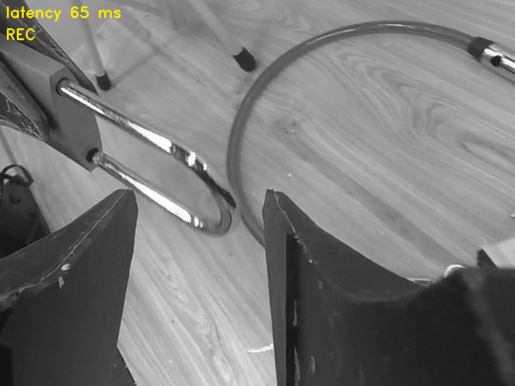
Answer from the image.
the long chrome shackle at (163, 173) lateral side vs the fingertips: Left.
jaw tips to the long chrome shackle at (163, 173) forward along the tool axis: 226 mm.
